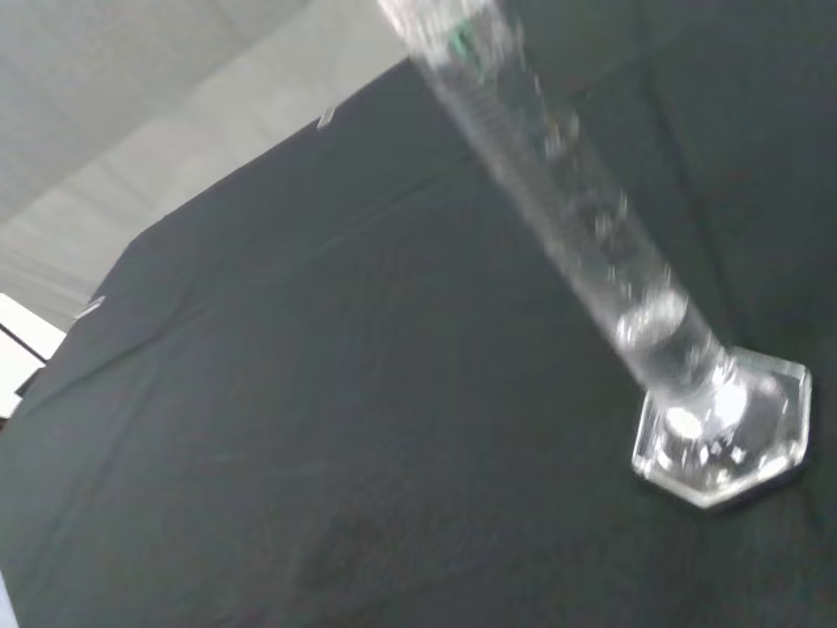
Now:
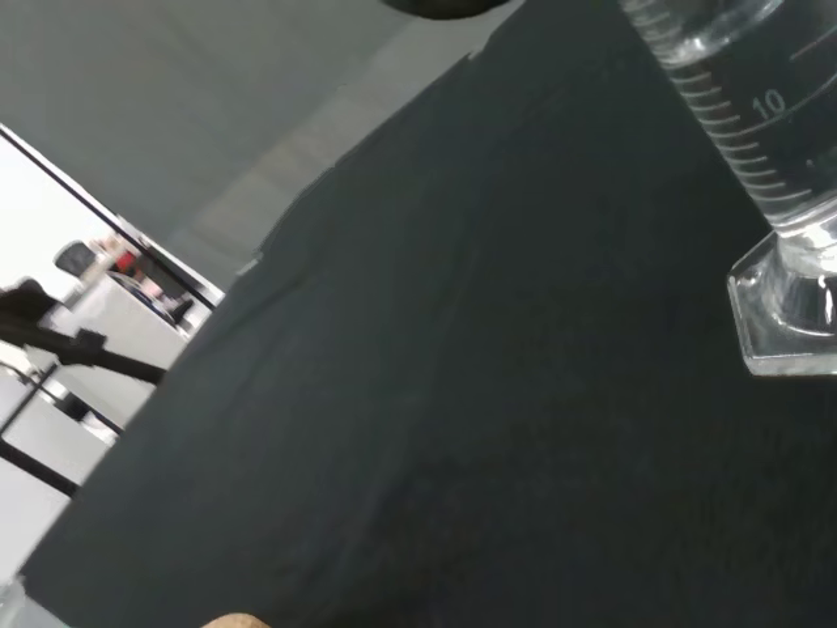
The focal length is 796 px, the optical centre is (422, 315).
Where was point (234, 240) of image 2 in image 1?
[34, 260]
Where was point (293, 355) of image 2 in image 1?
[167, 419]
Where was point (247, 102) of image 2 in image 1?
[57, 120]
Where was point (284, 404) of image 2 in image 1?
[167, 470]
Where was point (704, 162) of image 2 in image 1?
[544, 292]
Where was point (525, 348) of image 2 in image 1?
[411, 436]
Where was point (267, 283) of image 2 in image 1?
[115, 335]
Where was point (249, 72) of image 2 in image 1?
[60, 90]
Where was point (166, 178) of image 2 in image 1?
out of view
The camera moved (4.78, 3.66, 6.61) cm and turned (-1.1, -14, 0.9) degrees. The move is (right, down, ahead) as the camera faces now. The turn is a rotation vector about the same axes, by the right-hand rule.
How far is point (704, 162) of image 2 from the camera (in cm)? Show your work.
Match in image 1: (544, 292)
Lens distortion: small
Corrected for the turn = (544, 292) rotated by (1.1, 14, -0.9) degrees = (755, 271)
Parallax in y = 271 - 162 = 109 px
Pixels from centre = 271 - 315 = -44 px
Depth = (focal length * move down - pixels from centre * move ahead) / parallax = (796 * 3.66 - (-44) * 6.61) / 109 = (2913.36 - (-290.84)) / 109 = 3204.2 / 109 = 29.4 cm
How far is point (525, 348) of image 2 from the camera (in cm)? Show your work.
Match in image 1: (411, 436)
Lens distortion: small
Corrected for the turn = (411, 436) rotated by (1.1, 14, -0.9) degrees = (610, 422)
Parallax in x = 610 - 525 = 85 px
Pixels from centre = 610 - 422 = 188 px
Depth = (focal length * move right - pixels from centre * move ahead) / parallax = (796 * 4.78 - 188 * 6.61) / 85 = (3804.88 - 1242.68) / 85 = 2562.2 / 85 = 30.1 cm
